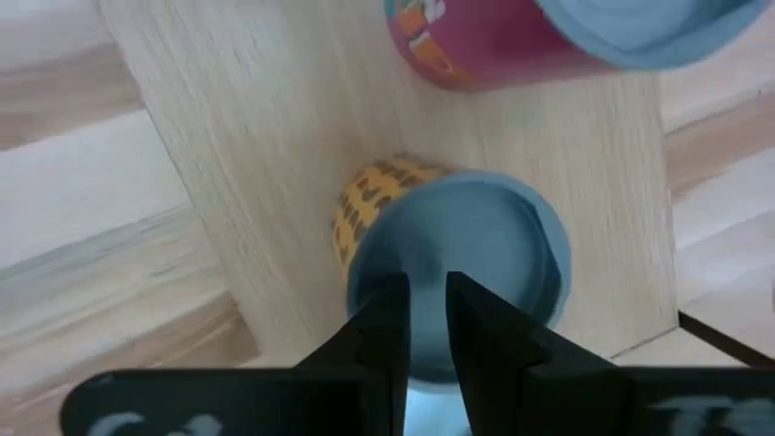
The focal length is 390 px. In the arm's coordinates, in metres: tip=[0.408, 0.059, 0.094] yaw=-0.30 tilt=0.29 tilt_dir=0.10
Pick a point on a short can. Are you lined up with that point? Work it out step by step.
Short can: pixel (484, 230)
Spot straight below the gripper: (420, 282)
Error right in the picture ≈ 0.020 m
Error up in the picture ≈ 0.014 m
Picture right, in the arm's axes = (cos(yaw), sin(yaw)) = (cos(-0.30), sin(-0.30)) = (0.955, -0.296)
Picture up, in the arm's axes = (-sin(yaw), cos(yaw)) = (0.296, 0.955)
Move = error right × picture right + error up × picture up = 0.020 × (0.955, -0.296) + 0.014 × (0.296, 0.955) = (0.023, 0.007) m
New position = tip + move = (0.408, 0.059) + (0.023, 0.007) = (0.431, 0.066) m
Length of the move = √(0.023² + 0.007²) = 0.024 m
Lined up (within 0.02 m)? 0.024 ≥ 0.02, so no
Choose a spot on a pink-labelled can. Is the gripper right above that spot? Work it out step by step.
Pink-labelled can: pixel (509, 44)
Spot straight below the gripper: (420, 282)
Error right in the picture ≈ 0.012 m
Error up in the picture ≈ 0.061 m
Picture right, in the arm's axes = (cos(yaw), sin(yaw)) = (cos(-0.30), sin(-0.30)) = (0.955, -0.296)
Picture up, in the arm's axes = (-sin(yaw), cos(yaw)) = (0.296, 0.955)
Move = error right × picture right + error up × picture up = 0.012 × (0.955, -0.296) + 0.061 × (0.296, 0.955) = (0.030, 0.055) m
New position = tip + move = (0.408, 0.059) + (0.030, 0.055) = (0.438, 0.114) m
Length of the move = √(0.030² + 0.055²) = 0.063 m
Lined up (within 0.02 m)? 0.063 ≥ 0.02, so no
